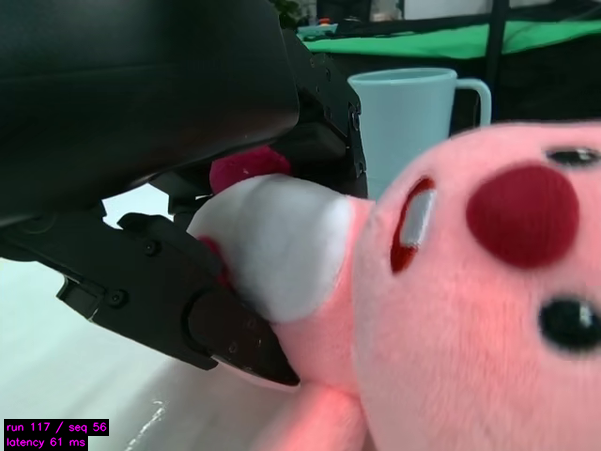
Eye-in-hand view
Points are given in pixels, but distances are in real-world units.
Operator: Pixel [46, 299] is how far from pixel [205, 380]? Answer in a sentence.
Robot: The 3D distance between pixel [205, 380] and pixel [46, 299] comes to 5.1 in.
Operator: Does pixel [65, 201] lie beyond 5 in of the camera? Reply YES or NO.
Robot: NO
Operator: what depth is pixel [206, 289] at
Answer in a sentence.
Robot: In this image, the depth of pixel [206, 289] is roughly 3.9 in.
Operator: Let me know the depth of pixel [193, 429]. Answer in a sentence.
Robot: Pixel [193, 429] sits 5.7 in from the camera.
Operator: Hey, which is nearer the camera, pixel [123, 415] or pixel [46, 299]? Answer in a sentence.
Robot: The nearer to the camera, of pixel [123, 415] and pixel [46, 299], is pixel [123, 415].
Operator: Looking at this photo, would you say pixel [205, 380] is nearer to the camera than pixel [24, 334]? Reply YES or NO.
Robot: YES
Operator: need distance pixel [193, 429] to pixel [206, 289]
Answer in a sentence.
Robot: Going straight from pixel [193, 429] to pixel [206, 289] covers 3.1 in.
